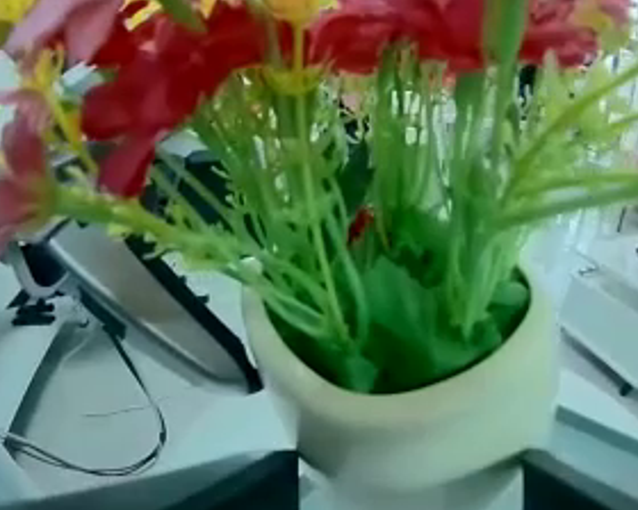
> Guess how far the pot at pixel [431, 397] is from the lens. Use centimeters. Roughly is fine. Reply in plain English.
Looking through the camera, the pot at pixel [431, 397] is about 6 cm away.
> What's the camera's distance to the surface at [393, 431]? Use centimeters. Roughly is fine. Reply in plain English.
From the viewpoint of this photo, the surface at [393, 431] is 7 cm away.
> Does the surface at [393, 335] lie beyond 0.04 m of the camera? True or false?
true
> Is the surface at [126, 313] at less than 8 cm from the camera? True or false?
false
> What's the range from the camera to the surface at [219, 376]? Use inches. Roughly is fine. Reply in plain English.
In camera coordinates, the surface at [219, 376] has a depth of 5 in.
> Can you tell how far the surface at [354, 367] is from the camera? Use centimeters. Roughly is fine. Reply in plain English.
The camera is separated from the surface at [354, 367] by 8 cm.
